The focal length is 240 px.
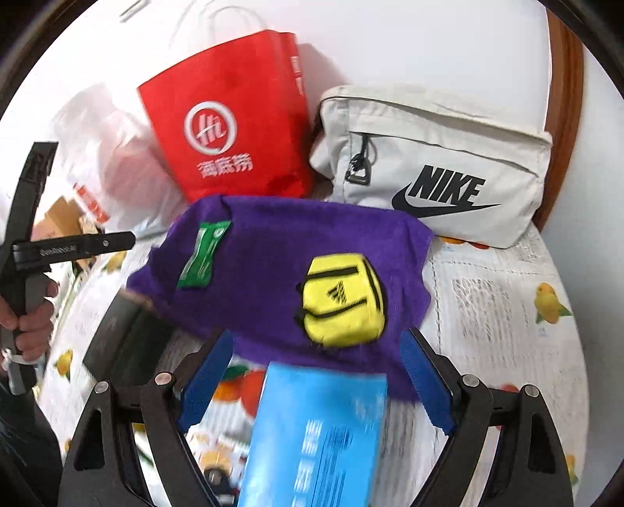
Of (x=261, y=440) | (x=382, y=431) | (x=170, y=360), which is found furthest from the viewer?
(x=170, y=360)

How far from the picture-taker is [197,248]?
0.329 meters

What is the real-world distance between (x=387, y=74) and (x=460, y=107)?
14.8cm

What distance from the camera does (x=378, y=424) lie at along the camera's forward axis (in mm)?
128

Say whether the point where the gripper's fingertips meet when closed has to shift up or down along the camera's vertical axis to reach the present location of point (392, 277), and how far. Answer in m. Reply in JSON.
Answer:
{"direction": "up", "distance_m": 0.025}

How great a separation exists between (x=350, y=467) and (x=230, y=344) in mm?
107

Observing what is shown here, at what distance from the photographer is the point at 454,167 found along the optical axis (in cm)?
22.7

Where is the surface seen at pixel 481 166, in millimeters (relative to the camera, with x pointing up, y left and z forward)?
(117, -195, 218)

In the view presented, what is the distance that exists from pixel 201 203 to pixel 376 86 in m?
0.320

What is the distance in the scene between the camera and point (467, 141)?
215 millimetres

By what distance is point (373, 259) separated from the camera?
25.8cm

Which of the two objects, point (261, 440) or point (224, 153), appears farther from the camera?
point (224, 153)

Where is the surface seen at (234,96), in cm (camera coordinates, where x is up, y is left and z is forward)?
(21.4, 10.4, 23.6)

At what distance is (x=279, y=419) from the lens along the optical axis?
5.34 inches

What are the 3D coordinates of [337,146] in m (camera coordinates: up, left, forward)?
(0.154, -0.026, 0.285)

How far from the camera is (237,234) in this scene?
344mm

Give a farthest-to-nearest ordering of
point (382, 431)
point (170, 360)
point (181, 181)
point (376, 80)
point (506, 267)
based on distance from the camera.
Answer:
point (181, 181)
point (376, 80)
point (506, 267)
point (170, 360)
point (382, 431)

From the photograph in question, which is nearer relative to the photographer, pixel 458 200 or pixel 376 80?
pixel 458 200

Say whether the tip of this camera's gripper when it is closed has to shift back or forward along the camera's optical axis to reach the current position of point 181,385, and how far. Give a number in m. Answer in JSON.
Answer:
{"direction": "back", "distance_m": 0.065}

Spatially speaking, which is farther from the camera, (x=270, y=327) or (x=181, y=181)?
(x=181, y=181)

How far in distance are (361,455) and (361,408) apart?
0.108 feet

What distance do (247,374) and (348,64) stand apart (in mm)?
448

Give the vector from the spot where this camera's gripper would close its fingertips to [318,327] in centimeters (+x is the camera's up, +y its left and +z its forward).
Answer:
(-1.7, 0.0, 7.5)

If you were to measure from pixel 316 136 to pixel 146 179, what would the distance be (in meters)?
0.304

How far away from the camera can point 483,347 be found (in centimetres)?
19.4

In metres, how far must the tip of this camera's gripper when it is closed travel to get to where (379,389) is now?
0.064

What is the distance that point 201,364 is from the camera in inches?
3.01
